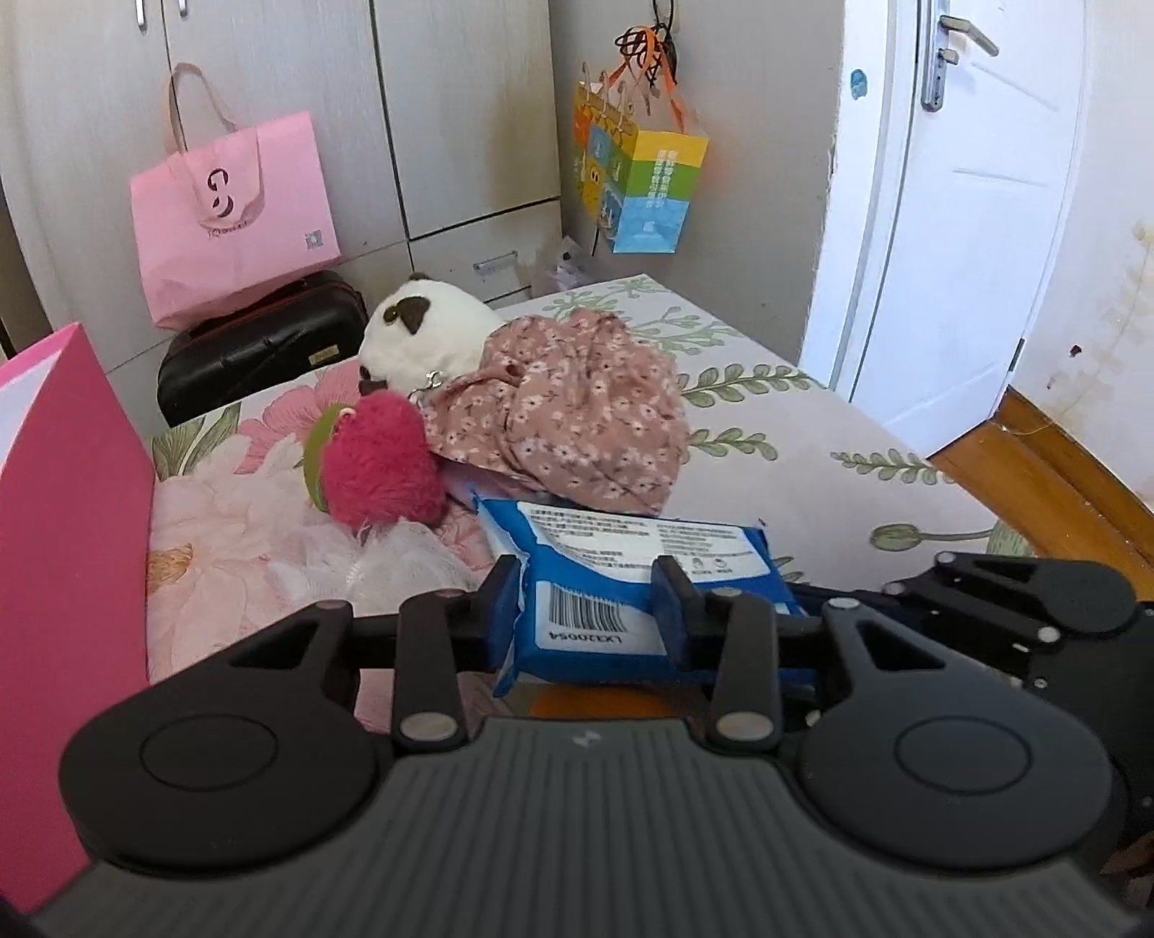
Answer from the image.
Suppose the image is cut down the middle and the two halves trade places. Would the part of the pink bag @ column 230, row 219 then sit in the right-hand half? Yes.
To slide the pink bag @ column 230, row 219 toward the centre of the photo, which side of it should I push, left or right? Left.
